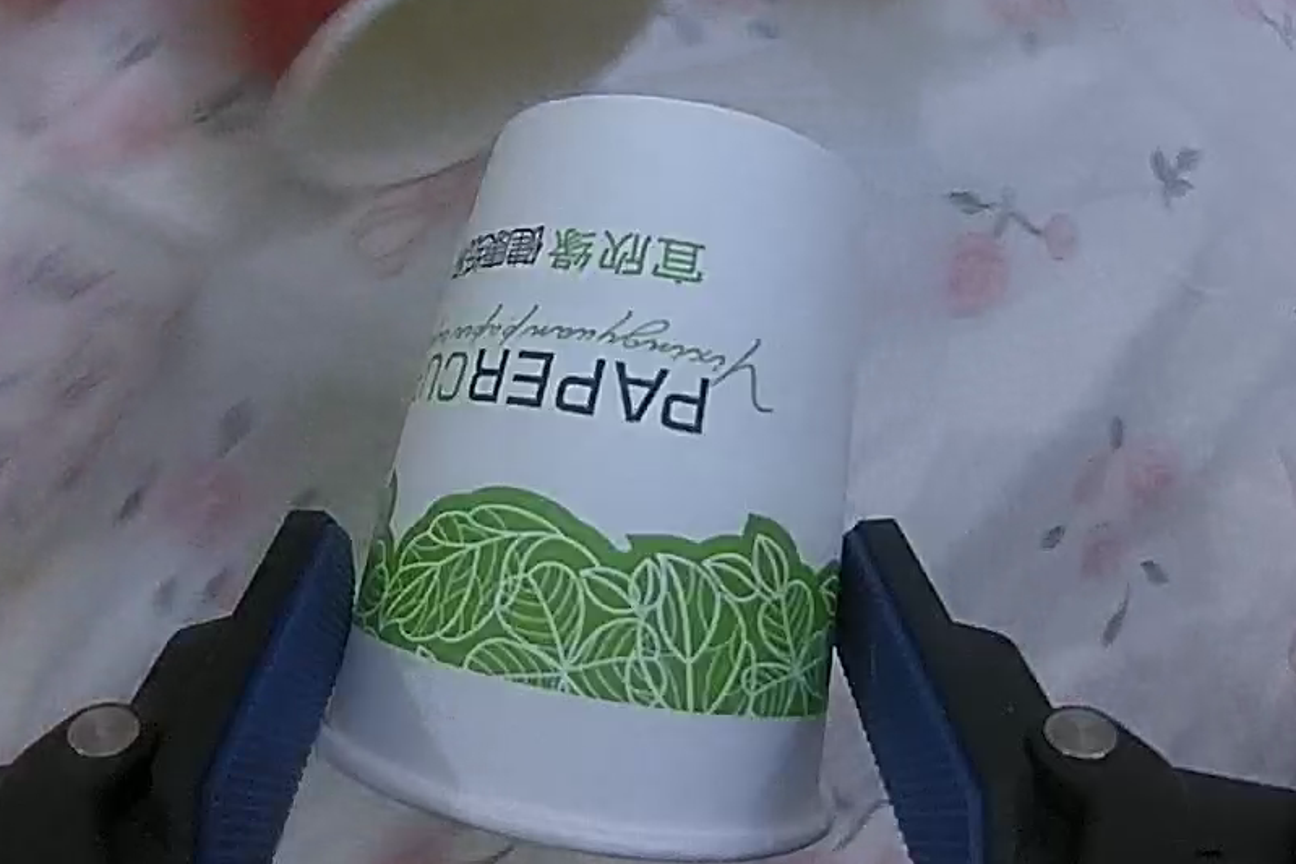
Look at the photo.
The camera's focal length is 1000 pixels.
[INFO] the green-leaf paper cup located at (596, 600) depth value: 0.09 m
[INFO] width (the green-leaf paper cup located at (596, 600)): 0.05 m
